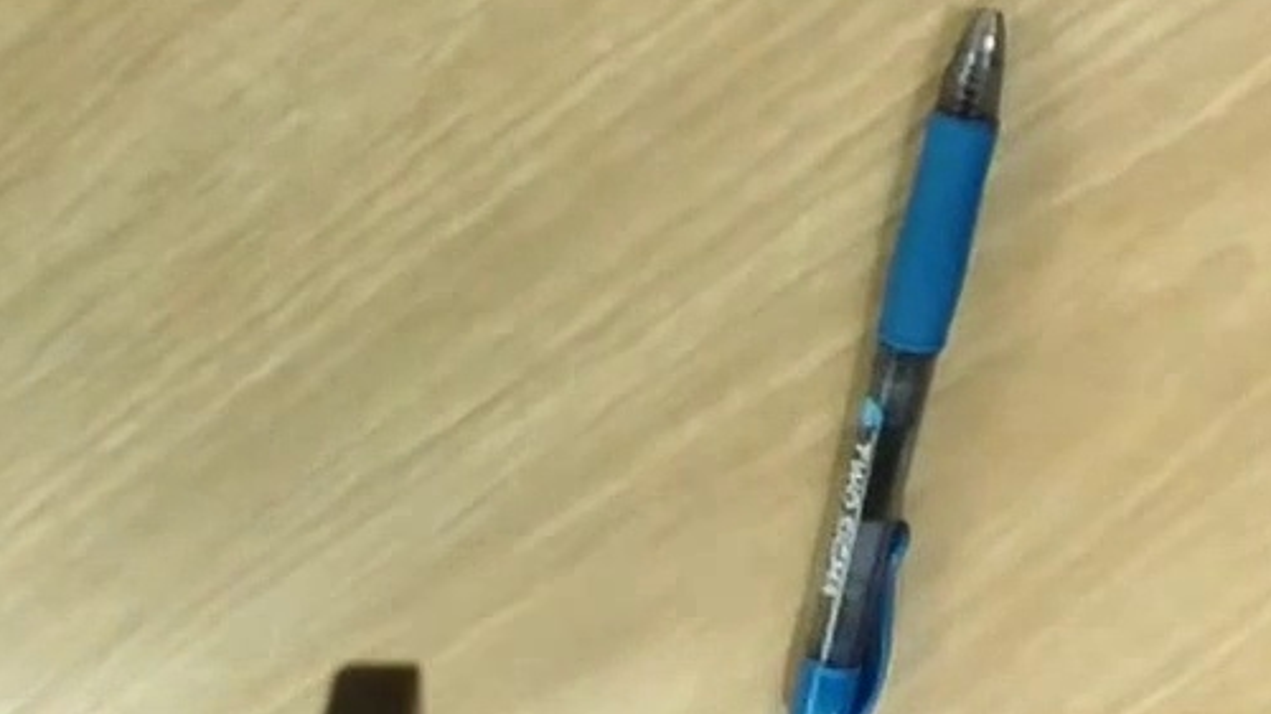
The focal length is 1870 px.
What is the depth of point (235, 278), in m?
0.298
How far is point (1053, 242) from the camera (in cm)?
30.0
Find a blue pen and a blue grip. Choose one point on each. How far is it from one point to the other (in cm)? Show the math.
Blue pen: at (842, 664), depth ≈ 31.6 cm
Blue grip: at (931, 252), depth ≈ 28.5 cm
Gap in the image plane ≈ 6.6 cm
Depth gap = 31.6 - 28.5 = 3.1 cm
Straight-line distance = √(gap in the image plane² + depth gap²) = √(6.6² + 3.1²) = 7.3 cm
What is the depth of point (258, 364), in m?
0.304
